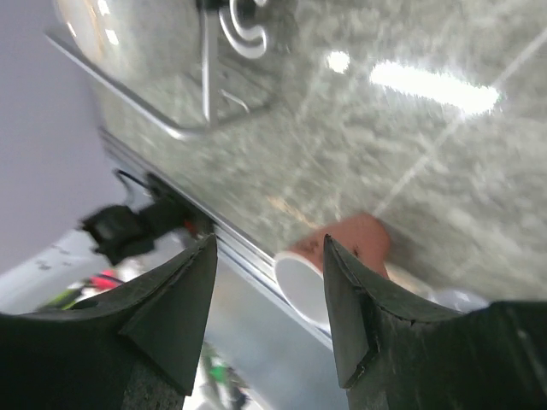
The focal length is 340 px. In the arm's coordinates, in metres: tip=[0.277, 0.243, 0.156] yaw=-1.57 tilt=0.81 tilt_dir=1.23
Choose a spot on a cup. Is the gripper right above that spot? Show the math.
Cup: at (361, 234)
Going straight down, the gripper lands at: (419, 141)
Error right in the image ≈ -0.016 m
Error up in the image ≈ -0.078 m
Image right, in the arm's axes = (cos(yaw), sin(yaw)) = (cos(-1.57), sin(-1.57)) = (0.001, -1.000)
Image up, in the arm's axes = (-sin(yaw), cos(yaw)) = (1.000, 0.001)
Move = error right × image right + error up × image up = -0.016 × (0.001, -1.000) + (-0.078) × (1.000, 0.001) = (-0.078, 0.016) m
Goal = tip + move = (0.277, 0.243) + (-0.078, 0.016) = (0.199, 0.259) m
Length of the move = √((-0.078)² + 0.016²) = 0.080 m
Lined up (within 0.02 m)? 0.080 ≥ 0.02, so no
